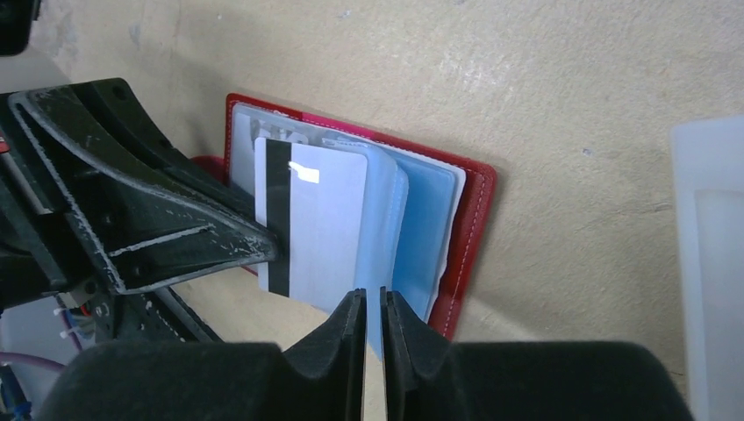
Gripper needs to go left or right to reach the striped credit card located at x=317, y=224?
left

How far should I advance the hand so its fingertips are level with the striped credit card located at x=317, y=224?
roughly 3.9 cm

